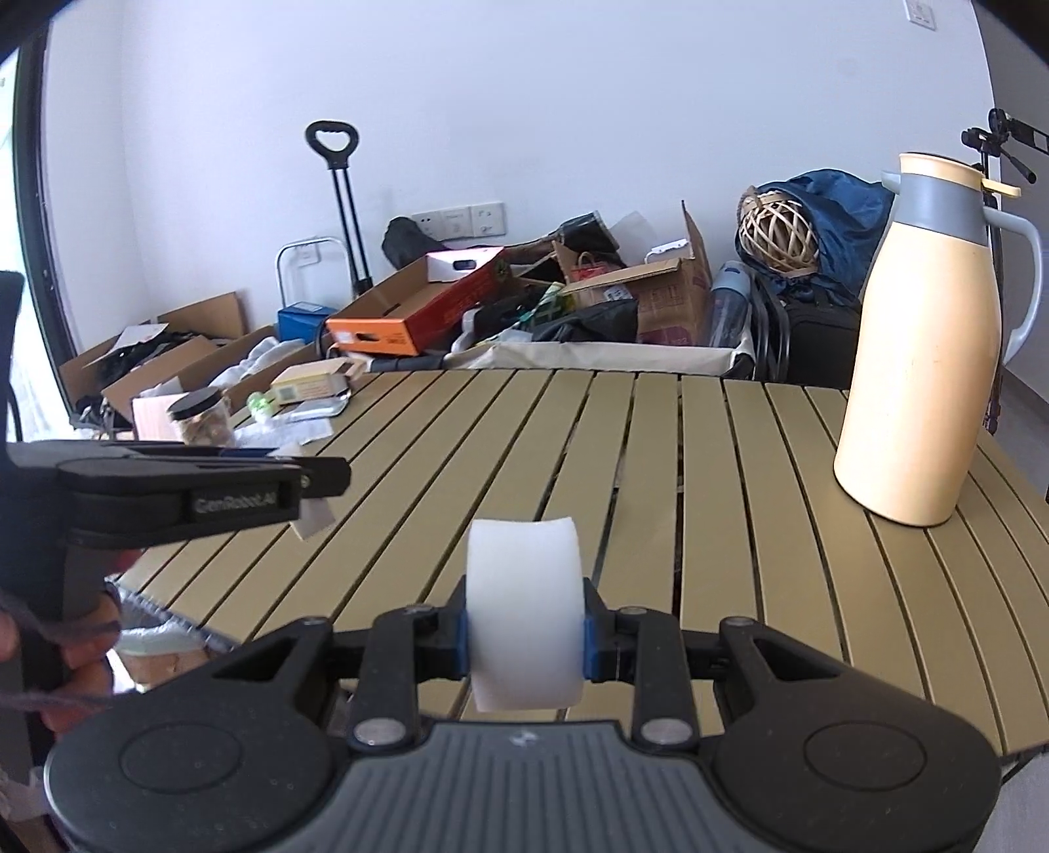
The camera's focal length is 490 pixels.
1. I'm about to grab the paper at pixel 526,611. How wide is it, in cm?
2.7 cm.
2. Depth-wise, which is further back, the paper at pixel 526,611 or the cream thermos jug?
The cream thermos jug.
